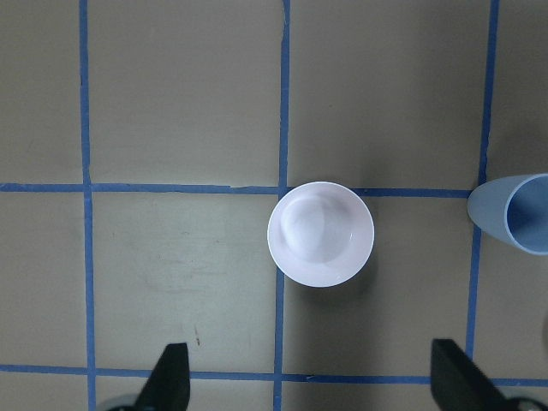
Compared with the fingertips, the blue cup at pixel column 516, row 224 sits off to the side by 27.3 centimetres to the right.
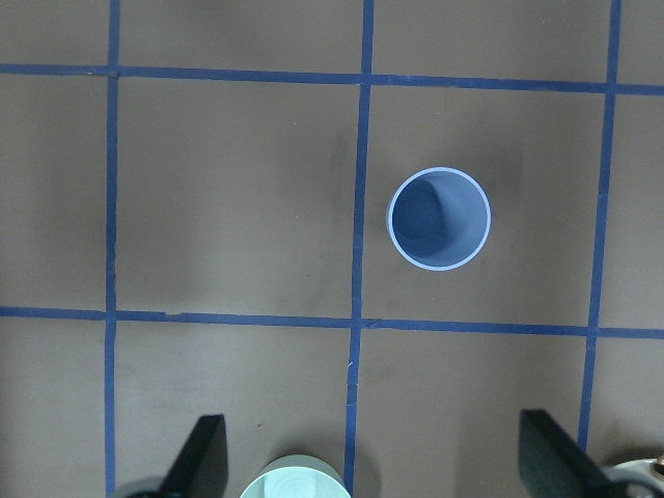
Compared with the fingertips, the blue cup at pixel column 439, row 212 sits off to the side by 8.9 centimetres to the right.
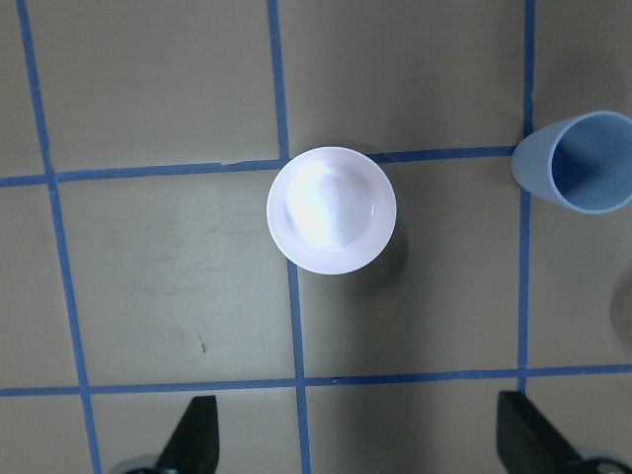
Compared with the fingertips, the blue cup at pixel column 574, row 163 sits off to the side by 24.4 centimetres to the right.
